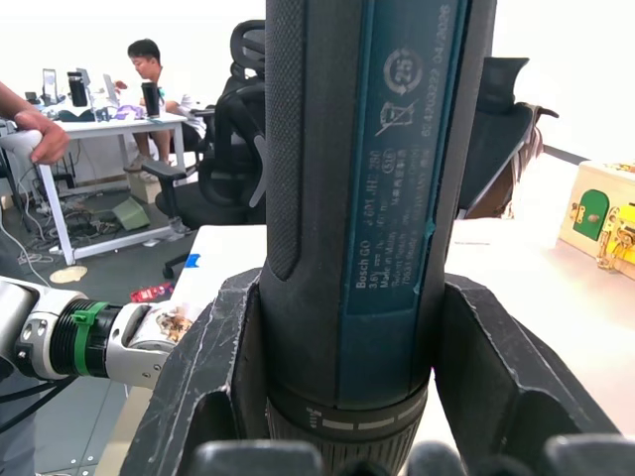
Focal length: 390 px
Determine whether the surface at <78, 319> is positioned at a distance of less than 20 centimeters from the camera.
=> No.
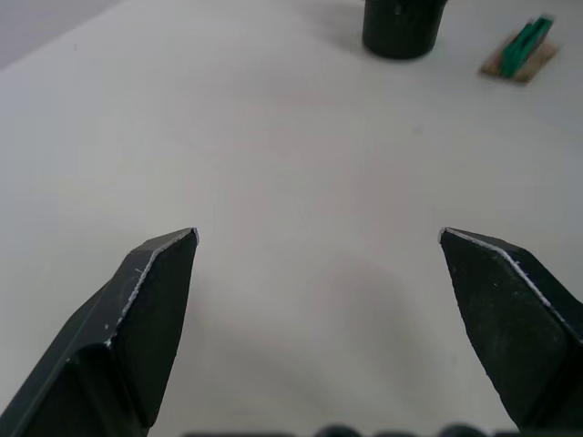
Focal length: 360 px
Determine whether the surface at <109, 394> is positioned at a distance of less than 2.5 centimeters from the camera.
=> No.
